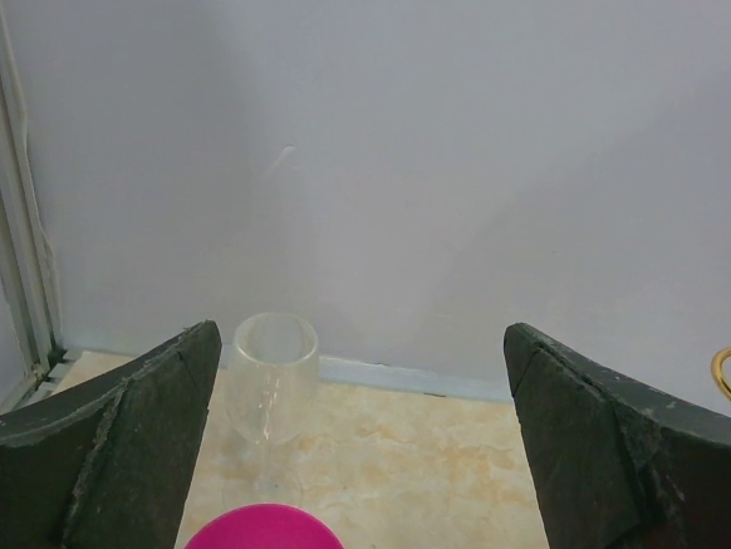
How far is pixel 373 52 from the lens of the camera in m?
0.418

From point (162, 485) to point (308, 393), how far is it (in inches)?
9.58

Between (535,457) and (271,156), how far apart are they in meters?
0.401

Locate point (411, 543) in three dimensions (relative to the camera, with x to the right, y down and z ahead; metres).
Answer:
(0.039, 0.228, 0.415)

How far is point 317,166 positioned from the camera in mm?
472

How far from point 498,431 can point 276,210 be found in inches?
13.29

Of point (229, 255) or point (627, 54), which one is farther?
point (229, 255)

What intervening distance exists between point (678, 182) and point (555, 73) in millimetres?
170

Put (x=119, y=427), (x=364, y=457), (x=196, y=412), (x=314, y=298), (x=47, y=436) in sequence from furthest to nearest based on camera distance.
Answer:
(x=314, y=298), (x=364, y=457), (x=196, y=412), (x=119, y=427), (x=47, y=436)

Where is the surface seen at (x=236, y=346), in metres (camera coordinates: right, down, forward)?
(-0.086, 0.048, 0.328)

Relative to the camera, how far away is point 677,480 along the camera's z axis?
6.8cm

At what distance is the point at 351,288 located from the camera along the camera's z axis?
54.4 cm

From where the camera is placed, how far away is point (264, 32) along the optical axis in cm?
41.1

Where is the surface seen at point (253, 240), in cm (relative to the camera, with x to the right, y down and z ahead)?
(-11.8, -3.6, 51.4)

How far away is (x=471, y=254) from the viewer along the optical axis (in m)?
0.520

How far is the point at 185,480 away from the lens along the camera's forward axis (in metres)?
0.123

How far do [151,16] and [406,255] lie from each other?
1.047ft

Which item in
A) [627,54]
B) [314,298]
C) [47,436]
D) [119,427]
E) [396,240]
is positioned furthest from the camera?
[314,298]

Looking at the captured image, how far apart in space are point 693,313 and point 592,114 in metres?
0.274

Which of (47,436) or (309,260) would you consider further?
(309,260)

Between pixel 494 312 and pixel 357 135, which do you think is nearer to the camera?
pixel 357 135

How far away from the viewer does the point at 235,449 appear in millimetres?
466

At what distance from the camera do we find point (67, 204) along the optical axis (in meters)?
0.492
